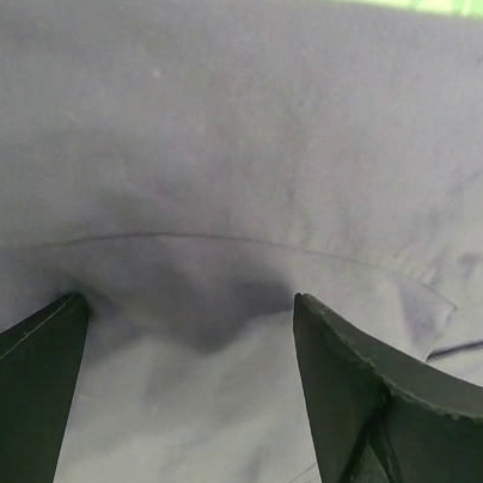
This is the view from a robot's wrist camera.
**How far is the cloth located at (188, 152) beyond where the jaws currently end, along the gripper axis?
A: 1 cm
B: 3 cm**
B

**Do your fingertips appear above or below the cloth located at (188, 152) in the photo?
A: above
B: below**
B

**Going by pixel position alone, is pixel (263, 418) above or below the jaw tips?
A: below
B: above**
A

